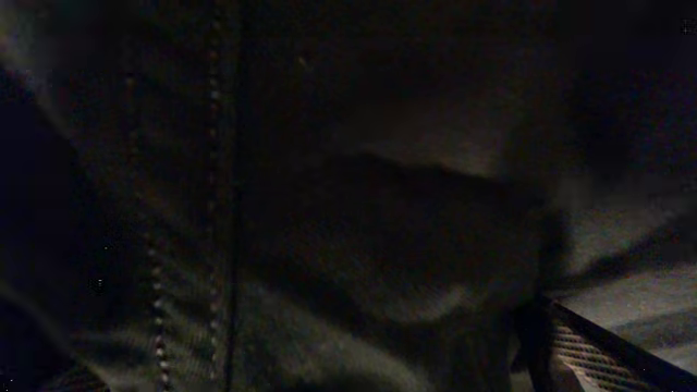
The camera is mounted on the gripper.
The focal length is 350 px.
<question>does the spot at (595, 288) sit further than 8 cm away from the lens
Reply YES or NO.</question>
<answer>YES.</answer>
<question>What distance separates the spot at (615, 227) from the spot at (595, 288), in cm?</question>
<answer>Around 1.8 cm.</answer>
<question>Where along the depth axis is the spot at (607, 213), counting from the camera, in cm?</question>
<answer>Around 9.4 cm.</answer>
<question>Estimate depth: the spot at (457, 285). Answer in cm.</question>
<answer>Around 8.7 cm.</answer>
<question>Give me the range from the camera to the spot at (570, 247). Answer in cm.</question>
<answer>Around 9.3 cm.</answer>
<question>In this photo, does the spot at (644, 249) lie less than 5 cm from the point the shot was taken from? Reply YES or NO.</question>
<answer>NO.</answer>
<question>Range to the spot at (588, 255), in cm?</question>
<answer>Around 9.4 cm.</answer>
